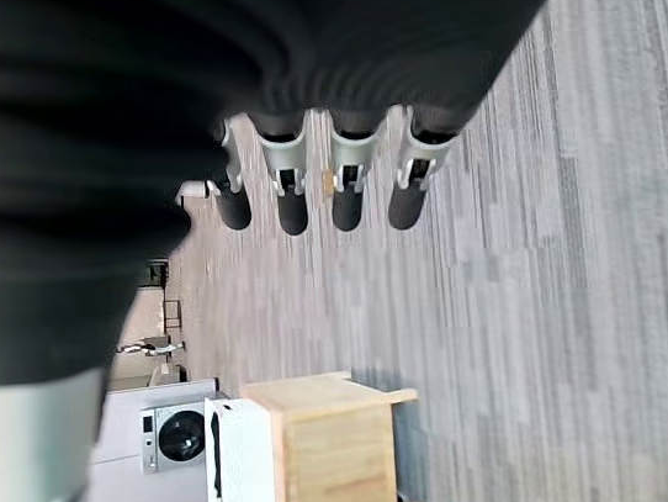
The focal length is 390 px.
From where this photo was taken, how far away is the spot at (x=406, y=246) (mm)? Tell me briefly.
About 1184mm.
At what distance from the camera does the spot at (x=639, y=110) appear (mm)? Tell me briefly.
Around 712mm.
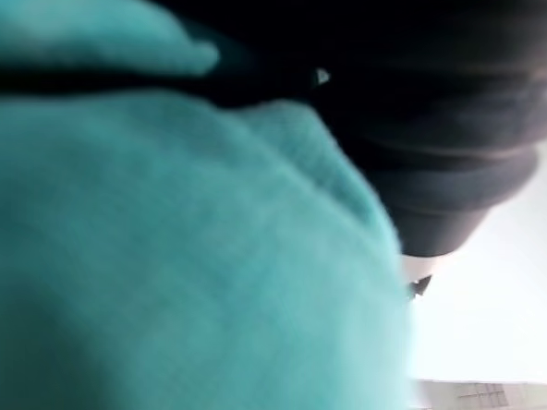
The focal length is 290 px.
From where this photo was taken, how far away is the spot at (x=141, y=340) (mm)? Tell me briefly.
About 35mm.
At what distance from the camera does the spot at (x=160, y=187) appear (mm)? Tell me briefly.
Around 44mm.
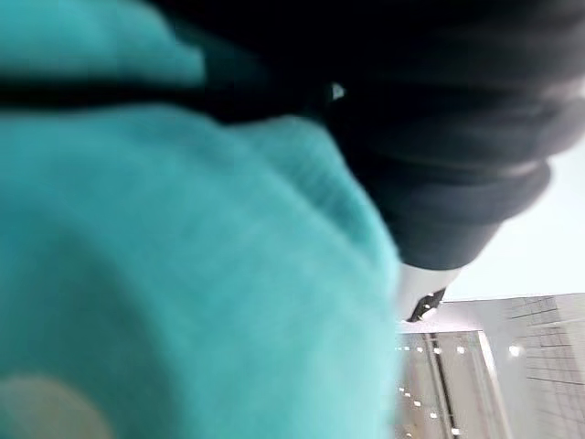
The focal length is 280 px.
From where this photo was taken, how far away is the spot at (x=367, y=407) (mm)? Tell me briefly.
About 51mm.
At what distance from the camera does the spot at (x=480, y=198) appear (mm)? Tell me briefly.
Around 77mm.
